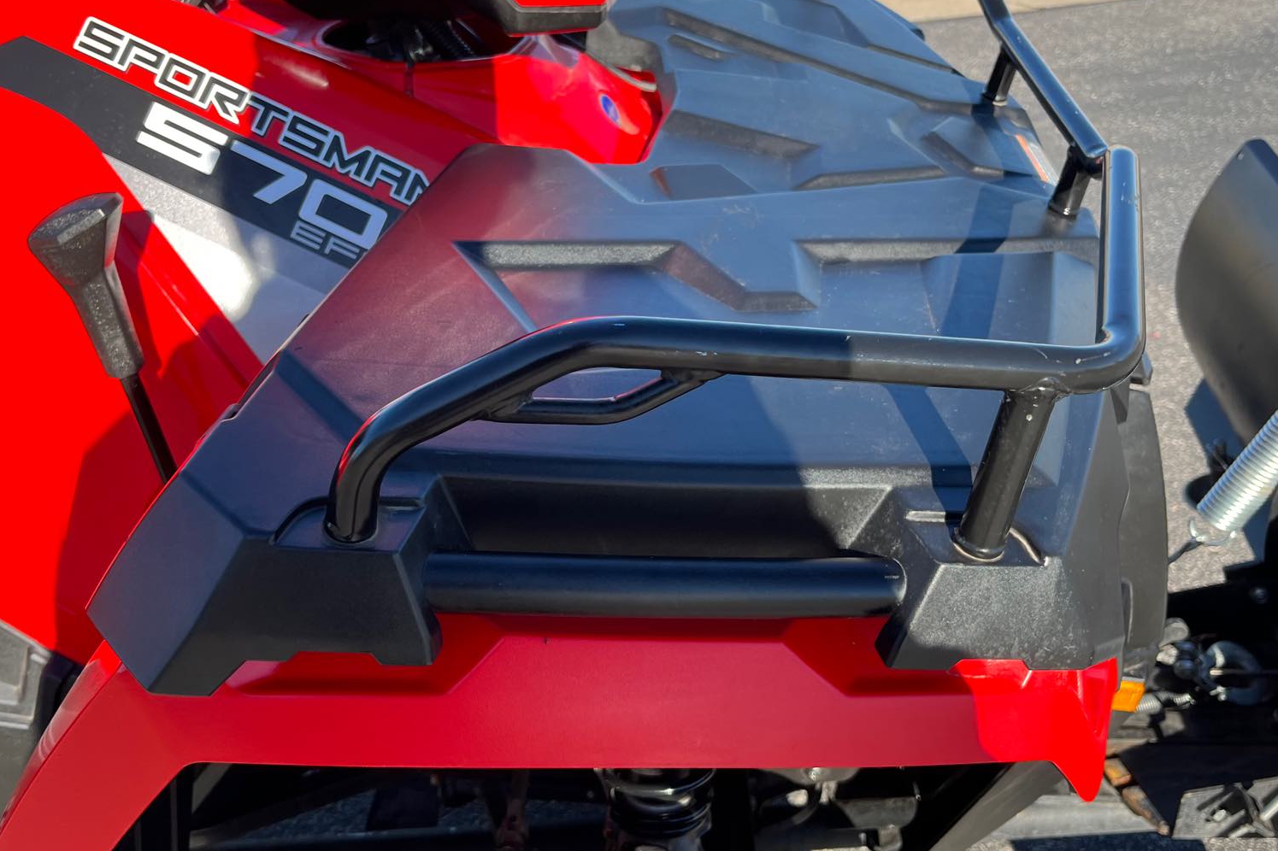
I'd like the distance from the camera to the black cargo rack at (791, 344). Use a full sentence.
In this image, the depth of the black cargo rack at (791, 344) is roughly 1.49m.
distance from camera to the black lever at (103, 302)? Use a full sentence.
The distance from the camera to the black lever at (103, 302) comes out to 1.77m.
